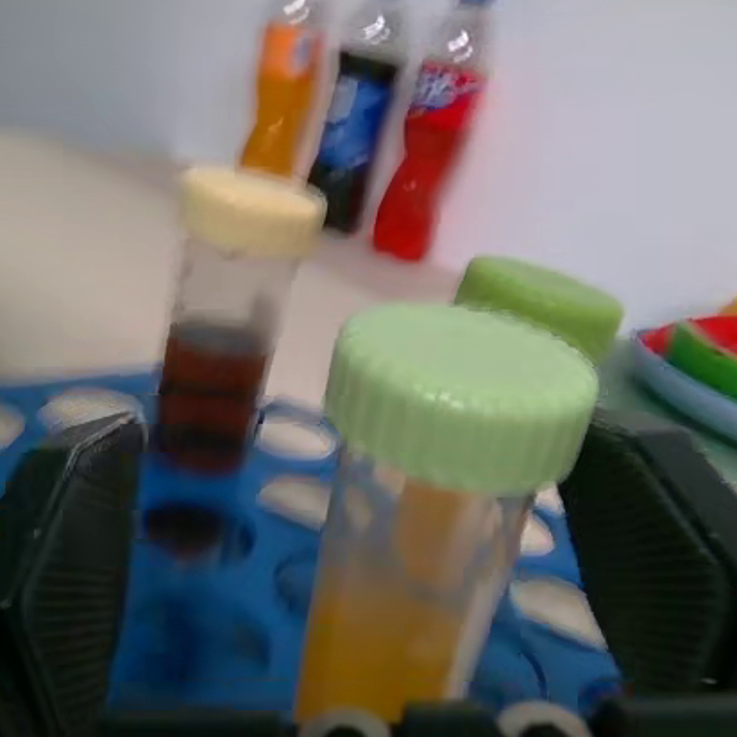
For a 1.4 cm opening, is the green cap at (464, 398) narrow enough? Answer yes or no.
no
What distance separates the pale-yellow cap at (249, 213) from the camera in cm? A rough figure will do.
~15 cm
